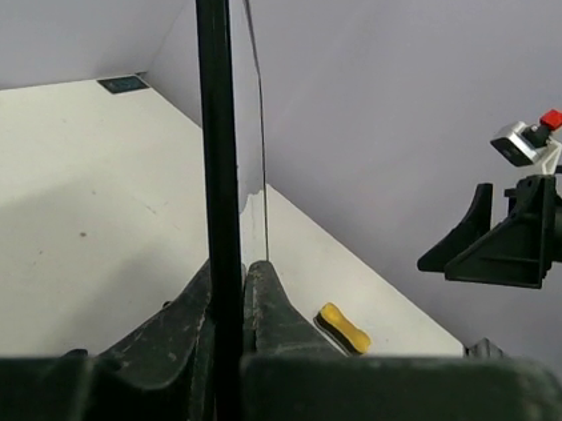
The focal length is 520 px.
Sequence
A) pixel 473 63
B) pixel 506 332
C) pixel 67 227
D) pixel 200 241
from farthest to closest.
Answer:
pixel 506 332, pixel 473 63, pixel 200 241, pixel 67 227

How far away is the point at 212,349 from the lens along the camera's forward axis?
3.64 inches

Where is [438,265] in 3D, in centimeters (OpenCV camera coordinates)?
(16.9, 6.0, 57.0)

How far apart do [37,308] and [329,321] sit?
0.34 meters

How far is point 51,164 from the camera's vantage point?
56.7cm

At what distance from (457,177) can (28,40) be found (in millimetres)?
632

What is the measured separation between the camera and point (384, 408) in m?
0.03

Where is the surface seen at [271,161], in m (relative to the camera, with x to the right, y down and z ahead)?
(-0.018, -0.084, 0.906)

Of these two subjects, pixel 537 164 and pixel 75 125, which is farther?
pixel 75 125

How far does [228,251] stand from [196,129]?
0.78m

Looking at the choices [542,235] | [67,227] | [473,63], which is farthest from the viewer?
[473,63]

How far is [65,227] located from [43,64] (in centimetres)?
27.2

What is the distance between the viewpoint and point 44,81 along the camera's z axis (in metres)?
0.68

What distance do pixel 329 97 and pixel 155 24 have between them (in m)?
0.30

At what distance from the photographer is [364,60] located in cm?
81.0

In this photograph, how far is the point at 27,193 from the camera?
512 millimetres

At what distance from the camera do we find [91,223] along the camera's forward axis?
1.760 ft

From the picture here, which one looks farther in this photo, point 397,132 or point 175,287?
point 397,132

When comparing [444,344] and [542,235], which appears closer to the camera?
[542,235]

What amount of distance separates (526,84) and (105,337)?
65.6 cm

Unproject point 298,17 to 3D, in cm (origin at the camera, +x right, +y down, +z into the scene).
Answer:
(2.8, -30.1, 81.8)

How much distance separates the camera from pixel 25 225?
479 millimetres

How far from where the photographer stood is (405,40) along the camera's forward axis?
783 mm
